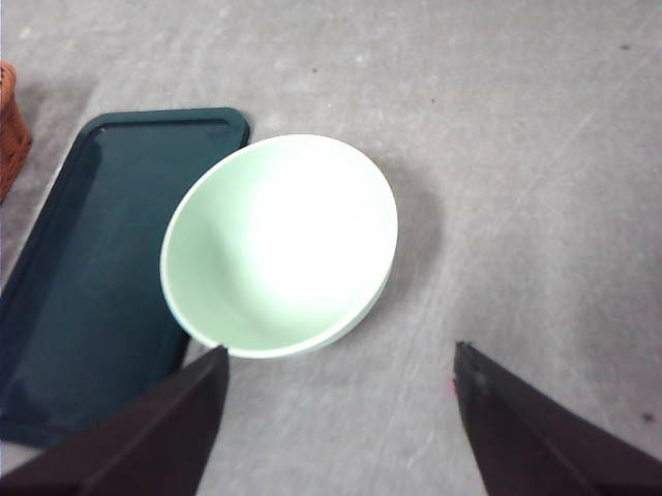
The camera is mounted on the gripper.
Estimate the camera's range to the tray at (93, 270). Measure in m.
0.342 m

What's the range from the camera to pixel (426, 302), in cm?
27.6 cm

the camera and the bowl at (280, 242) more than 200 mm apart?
yes

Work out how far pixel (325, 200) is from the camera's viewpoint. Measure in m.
0.321 m

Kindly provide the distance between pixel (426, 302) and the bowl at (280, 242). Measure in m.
0.109 m

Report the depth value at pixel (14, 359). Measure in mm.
323 mm

